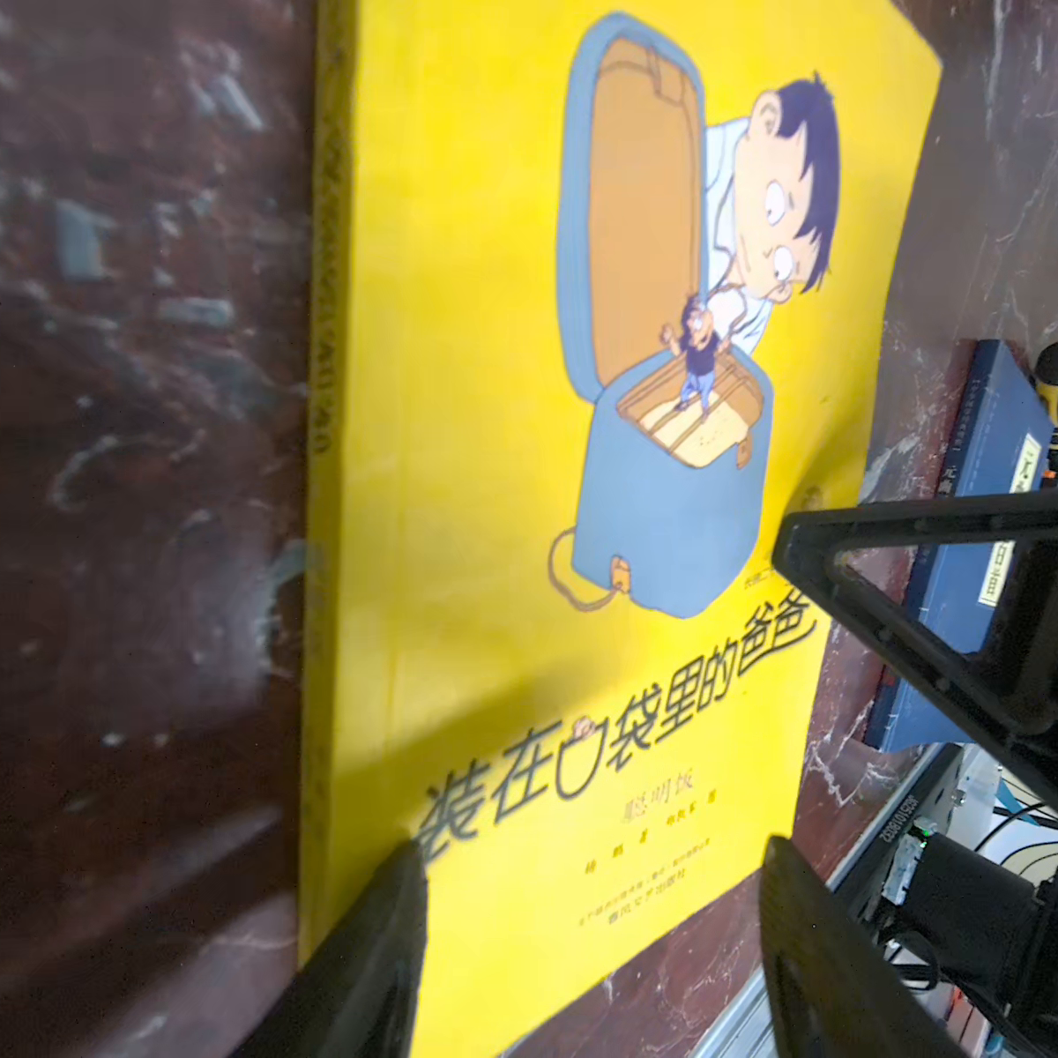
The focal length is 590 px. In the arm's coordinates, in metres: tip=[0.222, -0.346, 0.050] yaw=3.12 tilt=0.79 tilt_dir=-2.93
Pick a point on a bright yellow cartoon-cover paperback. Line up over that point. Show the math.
Bright yellow cartoon-cover paperback: at (480, 460)
Where the gripper would land: (501, 783)
Offset right in the image ~ 0.000 m
Offset up in the image ~ 0.058 m
Image right, in the arm's axes = (cos(yaw), sin(yaw)) = (cos(3.12), sin(3.12)) = (-1.000, 0.022)
Image up, in the arm's axes = (-sin(yaw), cos(yaw)) = (-0.022, -1.000)
Move = offset right * image right + offset up * image up = 0.000 * (-1.000, 0.022) + 0.058 * (-0.022, -1.000) = (-0.001, -0.058) m
Goal = tip + move = (0.222, -0.346) + (-0.001, -0.058) = (0.221, -0.404) m
Length of the move = sqrt((-0.001)**2 + (-0.058)**2) = 0.058 m
Lined up before the move (within 0.02 m)? 0.058 >= 0.02, so no
